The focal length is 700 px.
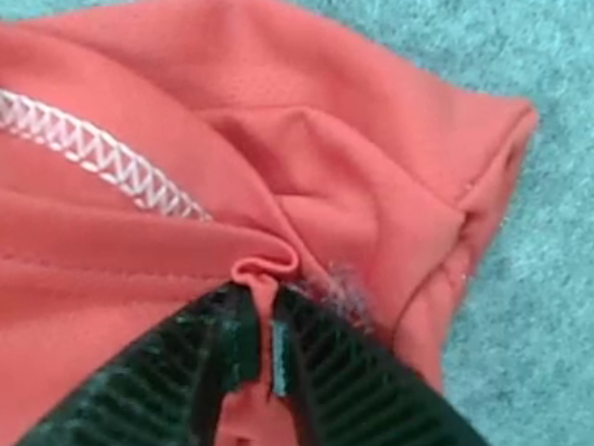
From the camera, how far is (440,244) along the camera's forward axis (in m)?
0.122

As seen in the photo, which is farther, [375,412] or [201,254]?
[201,254]

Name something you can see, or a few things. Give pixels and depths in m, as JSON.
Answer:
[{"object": "red shirt", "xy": [52, 266], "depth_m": 0.121}]

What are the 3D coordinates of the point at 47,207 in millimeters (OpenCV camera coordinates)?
(-41, -3, 116)

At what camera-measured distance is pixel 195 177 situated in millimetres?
122

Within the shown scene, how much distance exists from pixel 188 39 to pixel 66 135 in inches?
1.04

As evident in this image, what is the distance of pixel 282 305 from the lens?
11.7 centimetres

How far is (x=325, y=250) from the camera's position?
0.126m

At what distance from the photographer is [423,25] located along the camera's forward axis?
12.8 cm

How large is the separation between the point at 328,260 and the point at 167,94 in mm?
41

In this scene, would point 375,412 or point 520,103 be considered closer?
point 375,412

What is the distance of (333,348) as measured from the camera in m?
0.106

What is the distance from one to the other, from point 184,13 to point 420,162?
4.7 cm

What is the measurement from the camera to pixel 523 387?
5.59 inches

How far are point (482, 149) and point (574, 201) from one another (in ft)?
0.087

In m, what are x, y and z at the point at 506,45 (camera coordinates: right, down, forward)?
(0.039, -0.033, 0.130)

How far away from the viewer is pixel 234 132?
123mm

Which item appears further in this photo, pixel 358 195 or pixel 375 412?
pixel 358 195
